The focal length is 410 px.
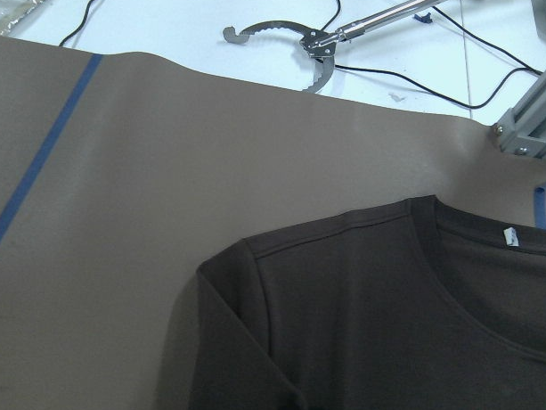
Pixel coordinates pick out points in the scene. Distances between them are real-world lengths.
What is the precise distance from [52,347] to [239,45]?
43.1 centimetres

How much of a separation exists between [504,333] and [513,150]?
160 mm

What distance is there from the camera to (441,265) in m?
0.306

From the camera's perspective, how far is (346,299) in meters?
0.288

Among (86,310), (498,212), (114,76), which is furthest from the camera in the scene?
(114,76)

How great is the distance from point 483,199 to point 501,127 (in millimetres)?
69

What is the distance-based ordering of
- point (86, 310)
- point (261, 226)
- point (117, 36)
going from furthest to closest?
point (117, 36)
point (261, 226)
point (86, 310)

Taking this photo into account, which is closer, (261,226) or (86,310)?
(86,310)

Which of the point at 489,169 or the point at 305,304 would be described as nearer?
the point at 305,304

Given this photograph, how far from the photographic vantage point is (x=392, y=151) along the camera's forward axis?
0.354 metres

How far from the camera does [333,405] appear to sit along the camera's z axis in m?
0.253

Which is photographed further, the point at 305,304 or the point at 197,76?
the point at 197,76

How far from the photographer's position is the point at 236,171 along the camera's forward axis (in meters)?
0.332

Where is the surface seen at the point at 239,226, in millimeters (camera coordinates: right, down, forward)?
(-25, 16, 309)

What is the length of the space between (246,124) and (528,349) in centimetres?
27.0

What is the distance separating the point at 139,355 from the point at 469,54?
57.3 centimetres

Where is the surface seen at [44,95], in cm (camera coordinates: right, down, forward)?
(-19.5, -9.3, 35.3)

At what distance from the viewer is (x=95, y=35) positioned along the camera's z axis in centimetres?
54.2

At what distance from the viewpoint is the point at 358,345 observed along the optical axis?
273 millimetres

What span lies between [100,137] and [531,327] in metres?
0.354

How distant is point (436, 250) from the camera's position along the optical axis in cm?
31.1

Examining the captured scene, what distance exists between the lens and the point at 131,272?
285 millimetres

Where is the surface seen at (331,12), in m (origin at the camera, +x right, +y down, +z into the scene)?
(0.085, -0.280, 0.605)
